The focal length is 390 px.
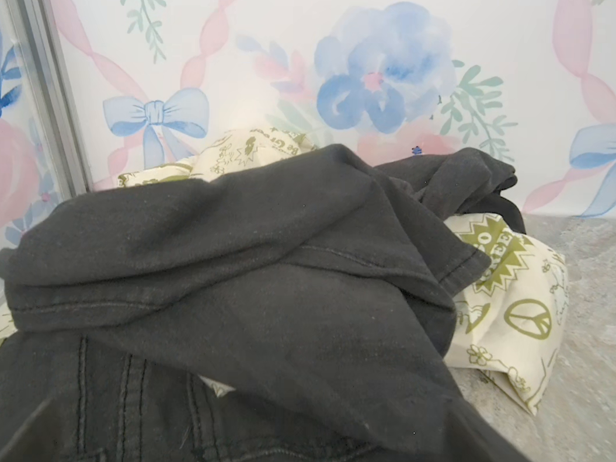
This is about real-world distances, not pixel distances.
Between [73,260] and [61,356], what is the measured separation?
0.167 ft

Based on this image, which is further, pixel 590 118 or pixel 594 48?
pixel 590 118

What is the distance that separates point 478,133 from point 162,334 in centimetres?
43.0

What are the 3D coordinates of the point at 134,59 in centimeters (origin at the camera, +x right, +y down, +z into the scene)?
(-21.2, -19.4, 43.4)

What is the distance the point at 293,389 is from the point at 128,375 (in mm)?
85

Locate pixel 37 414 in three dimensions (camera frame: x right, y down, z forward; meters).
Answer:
(-0.059, 0.038, 0.081)

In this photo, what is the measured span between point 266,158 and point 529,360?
23.7 centimetres

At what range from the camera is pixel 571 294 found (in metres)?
0.401

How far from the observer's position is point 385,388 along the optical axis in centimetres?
20.1

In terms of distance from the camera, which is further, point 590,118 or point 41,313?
point 590,118

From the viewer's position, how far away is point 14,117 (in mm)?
396

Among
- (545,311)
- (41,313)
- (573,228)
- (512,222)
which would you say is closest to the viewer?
(41,313)

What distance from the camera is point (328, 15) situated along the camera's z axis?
41.8 cm

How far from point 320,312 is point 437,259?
129 millimetres

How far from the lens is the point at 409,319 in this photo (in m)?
0.240

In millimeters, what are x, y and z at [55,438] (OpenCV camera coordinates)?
(-60, 46, 88)

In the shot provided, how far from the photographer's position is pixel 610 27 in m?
0.432

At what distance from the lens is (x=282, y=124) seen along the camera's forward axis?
48.0 centimetres

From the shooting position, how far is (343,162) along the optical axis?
30.1 cm

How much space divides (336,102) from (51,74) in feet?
1.130

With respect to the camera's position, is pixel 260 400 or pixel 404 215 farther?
pixel 404 215

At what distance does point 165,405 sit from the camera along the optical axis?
0.187m

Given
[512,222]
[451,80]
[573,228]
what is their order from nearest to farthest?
[512,222] → [451,80] → [573,228]
